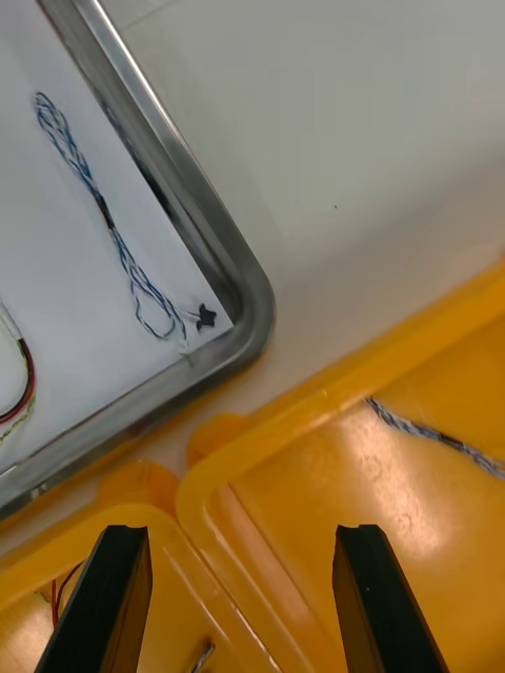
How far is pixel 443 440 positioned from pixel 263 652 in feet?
0.567

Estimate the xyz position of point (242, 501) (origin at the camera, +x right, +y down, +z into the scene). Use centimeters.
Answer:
(-0.1, 10.8, 27.1)

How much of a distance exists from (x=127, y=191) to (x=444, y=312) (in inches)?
7.09

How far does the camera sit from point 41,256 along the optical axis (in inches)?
9.08

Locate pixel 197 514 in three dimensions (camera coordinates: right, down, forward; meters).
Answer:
(-0.022, 0.086, 0.199)

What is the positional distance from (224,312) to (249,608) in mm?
159

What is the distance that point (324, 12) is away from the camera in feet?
0.772

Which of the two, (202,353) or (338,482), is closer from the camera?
(202,353)

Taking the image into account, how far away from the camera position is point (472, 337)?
279 millimetres

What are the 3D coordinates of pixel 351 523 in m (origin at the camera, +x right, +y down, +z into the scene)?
(0.075, 0.130, 0.286)

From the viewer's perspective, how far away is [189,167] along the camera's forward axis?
0.208 meters

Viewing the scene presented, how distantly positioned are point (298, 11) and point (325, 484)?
0.289 meters

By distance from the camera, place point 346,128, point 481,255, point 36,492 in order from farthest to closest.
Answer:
point 481,255
point 346,128
point 36,492

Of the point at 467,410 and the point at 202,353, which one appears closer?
the point at 202,353

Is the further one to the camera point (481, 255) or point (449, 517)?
point (449, 517)

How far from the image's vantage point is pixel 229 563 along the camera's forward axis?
0.206m

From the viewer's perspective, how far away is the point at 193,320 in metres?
0.247

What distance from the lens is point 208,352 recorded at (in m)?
0.243

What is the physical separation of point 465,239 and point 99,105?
237 mm

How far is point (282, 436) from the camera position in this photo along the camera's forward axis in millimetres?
199

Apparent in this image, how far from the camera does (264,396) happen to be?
26.5 centimetres

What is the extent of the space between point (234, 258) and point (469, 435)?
0.210 metres

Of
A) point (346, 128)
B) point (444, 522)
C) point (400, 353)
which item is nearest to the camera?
point (400, 353)
